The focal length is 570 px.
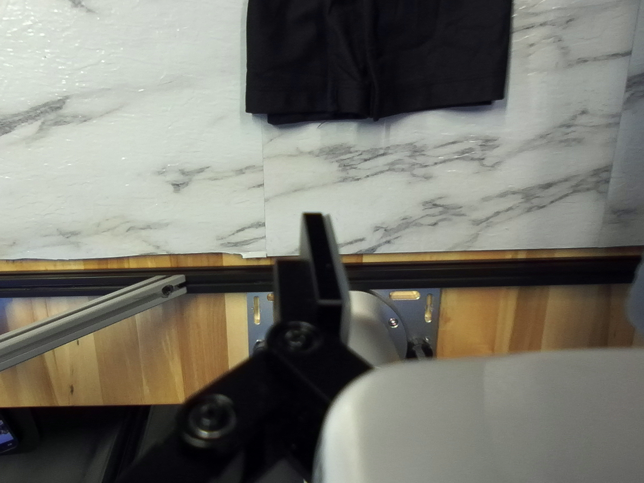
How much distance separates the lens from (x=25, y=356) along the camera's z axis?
0.423 m

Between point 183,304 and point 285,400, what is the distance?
47.4 centimetres

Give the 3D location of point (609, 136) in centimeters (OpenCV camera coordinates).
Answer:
(24.5, -9.1, 52.8)

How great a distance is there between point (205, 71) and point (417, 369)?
1.436ft

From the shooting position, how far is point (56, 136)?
0.478 metres

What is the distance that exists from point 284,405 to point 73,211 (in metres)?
0.463

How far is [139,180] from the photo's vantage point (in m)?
0.500

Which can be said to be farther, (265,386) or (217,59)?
(217,59)

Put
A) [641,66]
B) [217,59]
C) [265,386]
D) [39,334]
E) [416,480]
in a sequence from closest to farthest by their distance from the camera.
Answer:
1. [416,480]
2. [265,386]
3. [39,334]
4. [217,59]
5. [641,66]

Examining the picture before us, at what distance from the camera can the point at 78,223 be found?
0.508m

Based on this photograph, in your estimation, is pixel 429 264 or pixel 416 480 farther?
pixel 429 264

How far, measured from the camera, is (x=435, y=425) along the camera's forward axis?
0.074m

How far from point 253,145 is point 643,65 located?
0.331 metres

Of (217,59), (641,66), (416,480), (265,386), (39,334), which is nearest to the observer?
(416,480)

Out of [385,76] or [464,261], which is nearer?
[385,76]

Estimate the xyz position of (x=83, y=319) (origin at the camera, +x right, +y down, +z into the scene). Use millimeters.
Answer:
(-196, 64, 451)

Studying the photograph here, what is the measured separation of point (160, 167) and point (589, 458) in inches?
18.51

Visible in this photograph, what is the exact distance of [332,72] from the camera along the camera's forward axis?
475mm

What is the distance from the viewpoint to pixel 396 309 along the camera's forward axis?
1.869ft

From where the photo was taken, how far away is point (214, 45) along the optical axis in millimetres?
465

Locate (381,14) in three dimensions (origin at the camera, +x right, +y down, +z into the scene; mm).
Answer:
(47, -181, 461)

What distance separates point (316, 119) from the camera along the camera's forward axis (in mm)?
496

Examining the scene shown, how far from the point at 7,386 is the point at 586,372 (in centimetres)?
62.7
